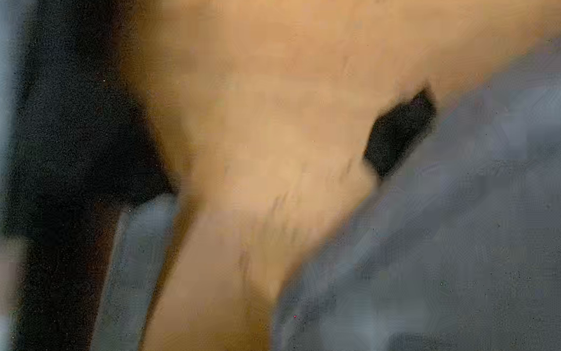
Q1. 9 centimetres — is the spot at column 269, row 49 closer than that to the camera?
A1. No.

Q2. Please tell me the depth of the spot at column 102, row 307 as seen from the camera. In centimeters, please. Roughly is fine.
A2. 15 centimetres.

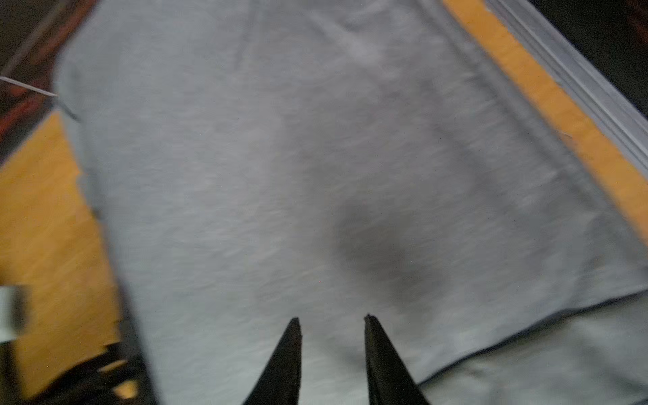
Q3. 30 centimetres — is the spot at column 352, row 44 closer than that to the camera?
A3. Yes.

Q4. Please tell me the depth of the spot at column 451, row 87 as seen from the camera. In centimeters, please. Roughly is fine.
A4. 16 centimetres.

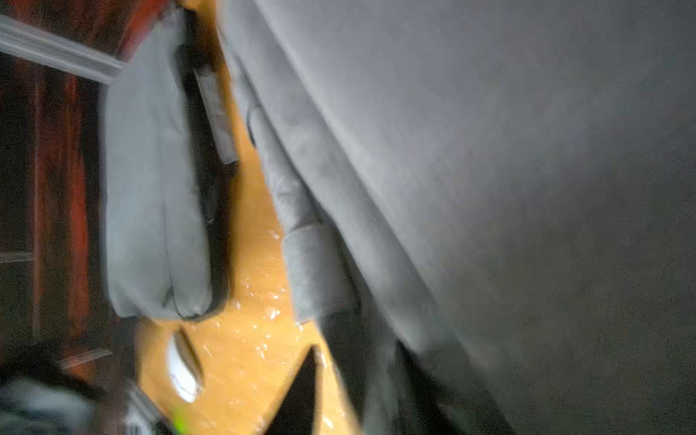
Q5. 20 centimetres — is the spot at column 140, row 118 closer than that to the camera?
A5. No.

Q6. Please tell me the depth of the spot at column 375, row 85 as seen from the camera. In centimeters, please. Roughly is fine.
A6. 7 centimetres.

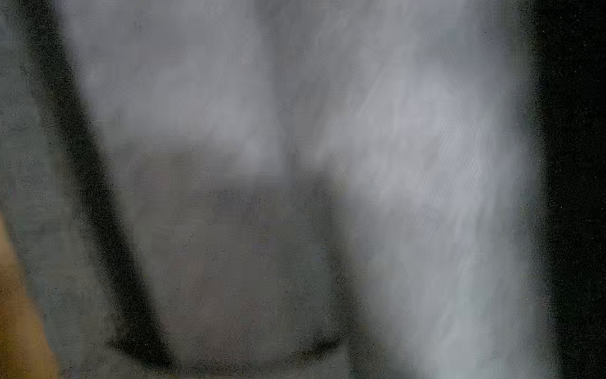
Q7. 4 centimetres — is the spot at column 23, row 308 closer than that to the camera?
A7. No.

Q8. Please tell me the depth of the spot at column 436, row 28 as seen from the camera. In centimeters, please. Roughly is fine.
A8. 8 centimetres.

